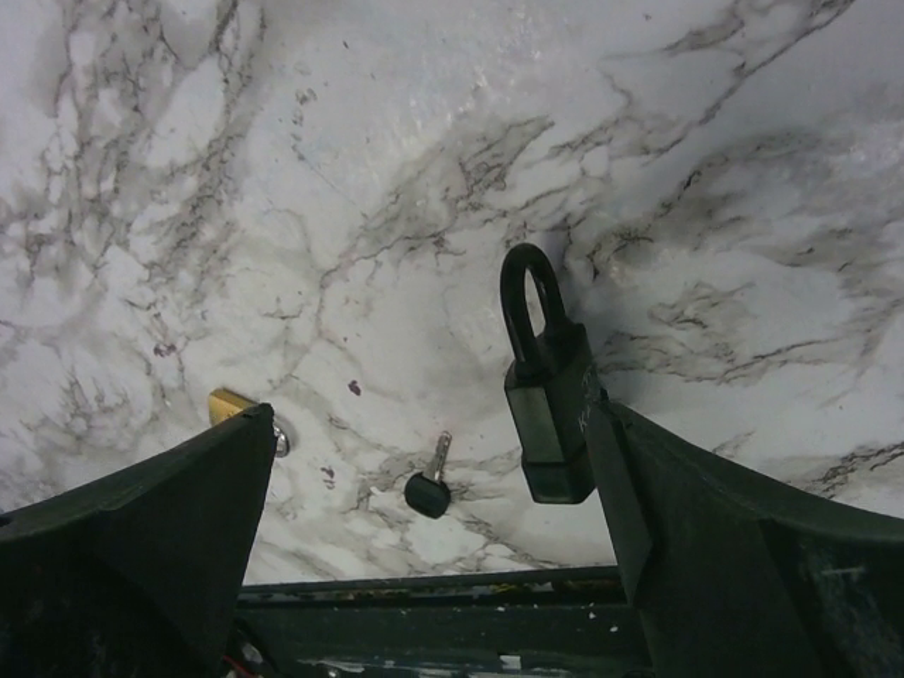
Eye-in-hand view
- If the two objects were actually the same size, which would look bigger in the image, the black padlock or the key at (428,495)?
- The black padlock.
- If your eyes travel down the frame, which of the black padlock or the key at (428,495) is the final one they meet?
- The key.
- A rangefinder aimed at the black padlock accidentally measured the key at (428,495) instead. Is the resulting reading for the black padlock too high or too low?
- Too high.
